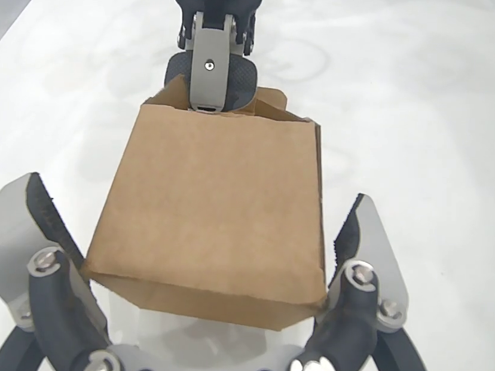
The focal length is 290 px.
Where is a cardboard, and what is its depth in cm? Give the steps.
Pixel: (209, 227)
Edge pixels: (112, 184), (321, 217)
Size in the image = sqrt((321 - 112)^2 + (217 - 184)^2) = 212 px
Real size ≈ 7.8 cm
Distance = focal length * real size / size in the image = 290 * 7.8 / 212 = 10.7 cm
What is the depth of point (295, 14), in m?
0.316
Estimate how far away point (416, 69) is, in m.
0.265
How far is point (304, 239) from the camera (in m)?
0.096
